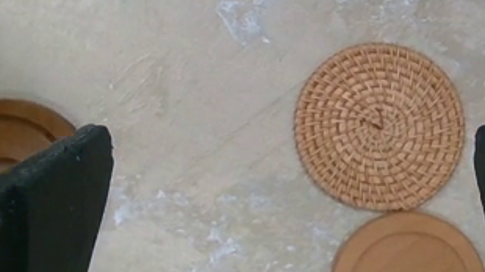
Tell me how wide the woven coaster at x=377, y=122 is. About 0.099 metres
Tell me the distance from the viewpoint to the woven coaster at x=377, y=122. About 0.359 metres
